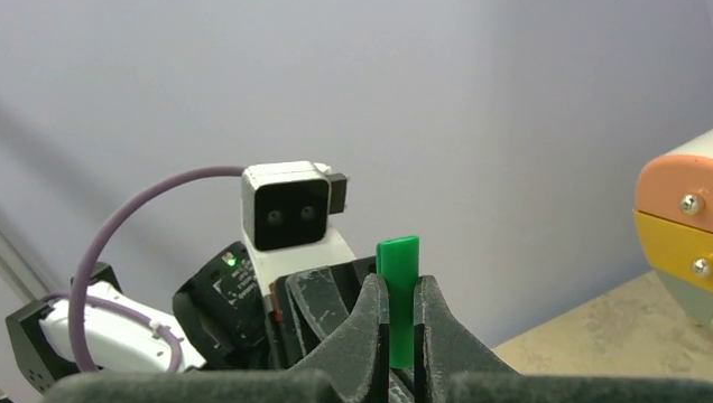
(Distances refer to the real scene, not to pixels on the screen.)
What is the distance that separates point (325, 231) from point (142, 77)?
511 millimetres

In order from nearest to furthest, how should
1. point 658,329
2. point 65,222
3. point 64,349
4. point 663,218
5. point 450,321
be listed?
point 450,321 < point 64,349 < point 663,218 < point 658,329 < point 65,222

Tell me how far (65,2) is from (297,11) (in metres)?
0.28

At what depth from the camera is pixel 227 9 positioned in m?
0.66

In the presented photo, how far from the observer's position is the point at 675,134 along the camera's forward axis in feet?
2.32

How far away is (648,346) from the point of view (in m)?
0.58

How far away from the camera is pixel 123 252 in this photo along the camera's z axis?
72.9cm

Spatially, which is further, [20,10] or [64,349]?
[20,10]

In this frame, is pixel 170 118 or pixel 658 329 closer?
pixel 658 329

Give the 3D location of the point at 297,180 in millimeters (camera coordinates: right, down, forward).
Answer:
(-29, -10, 254)

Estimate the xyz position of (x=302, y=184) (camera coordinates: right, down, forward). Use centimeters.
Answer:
(-2.7, -0.9, 25.5)

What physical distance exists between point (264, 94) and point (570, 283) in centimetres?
55.7

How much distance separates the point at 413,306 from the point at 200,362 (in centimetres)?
31.5

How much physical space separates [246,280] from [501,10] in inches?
21.26

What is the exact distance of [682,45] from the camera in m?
0.68

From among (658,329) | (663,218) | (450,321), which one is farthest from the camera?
(658,329)

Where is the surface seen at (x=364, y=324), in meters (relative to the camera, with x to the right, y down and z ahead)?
(0.002, 0.026, 0.100)

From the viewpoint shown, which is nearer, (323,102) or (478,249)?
(323,102)

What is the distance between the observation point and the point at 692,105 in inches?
27.39

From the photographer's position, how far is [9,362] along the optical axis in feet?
2.52

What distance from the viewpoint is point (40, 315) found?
1.480 feet

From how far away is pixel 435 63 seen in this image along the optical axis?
0.68 m

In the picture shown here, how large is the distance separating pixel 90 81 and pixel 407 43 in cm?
42.0
